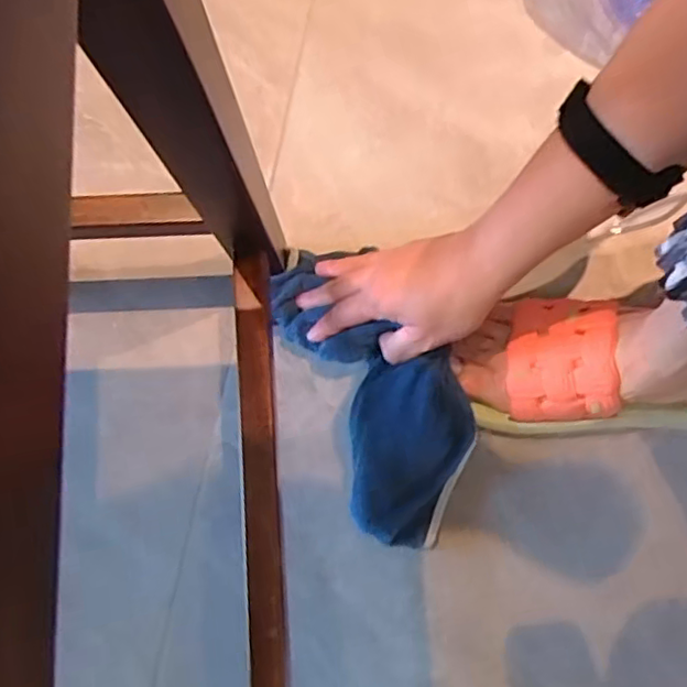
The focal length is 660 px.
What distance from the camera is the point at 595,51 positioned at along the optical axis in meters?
0.621

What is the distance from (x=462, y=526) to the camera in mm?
501

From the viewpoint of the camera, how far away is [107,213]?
1.516ft

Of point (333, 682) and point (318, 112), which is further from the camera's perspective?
point (318, 112)

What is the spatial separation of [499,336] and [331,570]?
222 mm

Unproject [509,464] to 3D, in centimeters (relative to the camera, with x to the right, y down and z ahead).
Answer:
(13.0, 9.5, 51.4)

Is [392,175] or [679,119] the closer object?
[679,119]

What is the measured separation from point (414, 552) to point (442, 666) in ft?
0.273

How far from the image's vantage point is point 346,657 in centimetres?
47.7

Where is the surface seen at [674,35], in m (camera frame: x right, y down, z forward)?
(0.159, -0.148, 0.319)

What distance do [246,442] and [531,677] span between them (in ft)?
0.890

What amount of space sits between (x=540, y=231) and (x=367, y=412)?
0.173 meters

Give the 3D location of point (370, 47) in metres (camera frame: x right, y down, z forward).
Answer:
(0.026, -0.286, 0.652)

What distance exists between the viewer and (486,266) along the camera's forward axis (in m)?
0.420

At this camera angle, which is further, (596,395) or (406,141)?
(406,141)

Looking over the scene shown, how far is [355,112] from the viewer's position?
2.066 feet

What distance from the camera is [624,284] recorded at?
1.827 ft

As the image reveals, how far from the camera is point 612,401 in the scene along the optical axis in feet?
1.538

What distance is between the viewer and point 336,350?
505 mm

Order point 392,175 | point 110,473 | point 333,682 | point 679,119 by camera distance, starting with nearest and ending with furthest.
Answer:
point 679,119
point 333,682
point 110,473
point 392,175

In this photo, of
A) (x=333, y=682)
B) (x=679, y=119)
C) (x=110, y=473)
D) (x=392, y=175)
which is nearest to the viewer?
(x=679, y=119)

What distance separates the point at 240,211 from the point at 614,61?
0.834 feet

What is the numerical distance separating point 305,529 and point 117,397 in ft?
0.607
